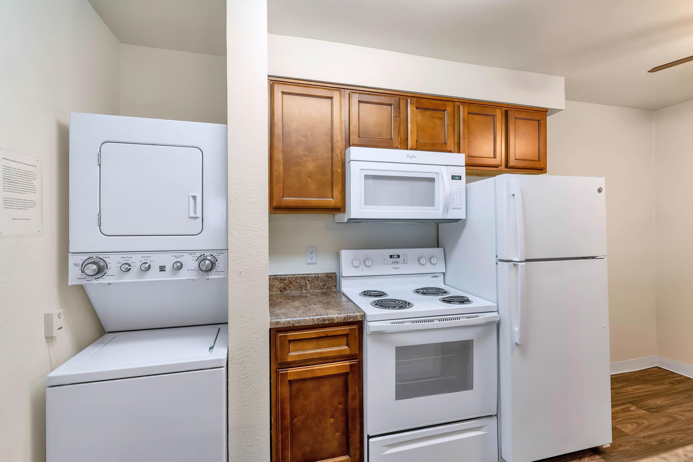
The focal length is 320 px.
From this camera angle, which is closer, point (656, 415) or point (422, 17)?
point (422, 17)

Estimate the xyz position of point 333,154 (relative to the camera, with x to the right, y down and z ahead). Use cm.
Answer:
(-8, -48, 199)

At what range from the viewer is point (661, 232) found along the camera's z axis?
3195 millimetres

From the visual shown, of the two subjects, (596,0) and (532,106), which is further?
(532,106)

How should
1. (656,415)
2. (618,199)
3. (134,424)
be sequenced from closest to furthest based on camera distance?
(134,424) < (656,415) < (618,199)

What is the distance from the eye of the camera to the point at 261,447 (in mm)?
1472

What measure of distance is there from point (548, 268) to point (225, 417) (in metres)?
1.86

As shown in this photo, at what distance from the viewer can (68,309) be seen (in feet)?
4.71

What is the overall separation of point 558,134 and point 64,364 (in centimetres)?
388

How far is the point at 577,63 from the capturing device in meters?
2.29

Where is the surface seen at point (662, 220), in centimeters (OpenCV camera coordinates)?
(320, -10, 319)

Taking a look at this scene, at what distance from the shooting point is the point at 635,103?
308 centimetres

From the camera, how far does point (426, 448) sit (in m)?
1.71

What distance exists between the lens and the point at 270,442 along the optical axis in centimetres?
154

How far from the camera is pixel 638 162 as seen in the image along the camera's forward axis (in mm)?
3238

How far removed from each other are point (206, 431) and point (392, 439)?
0.94 m

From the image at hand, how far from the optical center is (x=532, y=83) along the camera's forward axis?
2414 millimetres

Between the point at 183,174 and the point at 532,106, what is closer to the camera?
the point at 183,174

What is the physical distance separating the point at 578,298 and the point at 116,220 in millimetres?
2501

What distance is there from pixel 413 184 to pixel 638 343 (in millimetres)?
3101

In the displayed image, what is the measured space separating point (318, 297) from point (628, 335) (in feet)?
10.6

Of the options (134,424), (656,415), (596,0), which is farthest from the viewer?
(656,415)

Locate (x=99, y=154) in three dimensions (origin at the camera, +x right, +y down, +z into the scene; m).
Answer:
(-1.08, -0.33, 1.38)
